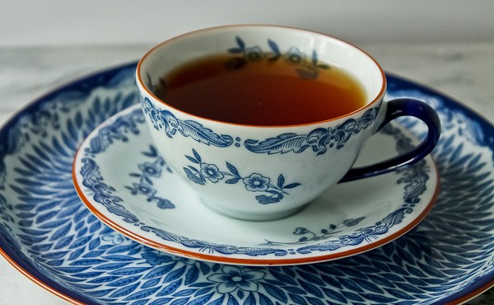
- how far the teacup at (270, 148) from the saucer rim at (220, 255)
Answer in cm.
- 4.8 centimeters.
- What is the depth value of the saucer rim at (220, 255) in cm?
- 40.6 centimeters.
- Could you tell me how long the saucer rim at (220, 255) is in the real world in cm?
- 13.3 centimeters.
